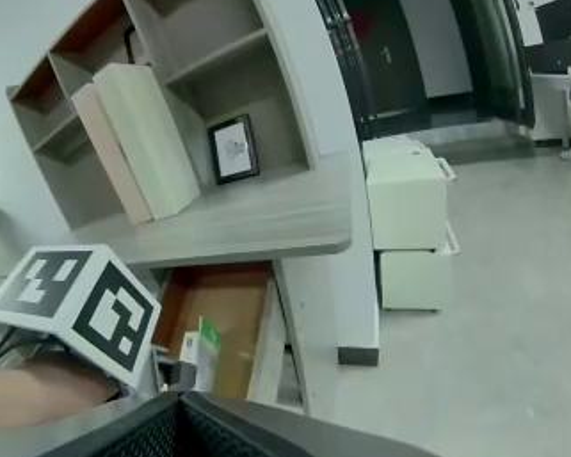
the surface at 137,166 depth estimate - 47.4 centimeters.
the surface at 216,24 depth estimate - 55.2 centimeters.
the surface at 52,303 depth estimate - 9.7 centimeters.
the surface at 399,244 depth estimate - 100.4 centimeters.
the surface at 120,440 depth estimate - 5.4 centimeters.
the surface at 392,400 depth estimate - 77.5 centimeters.
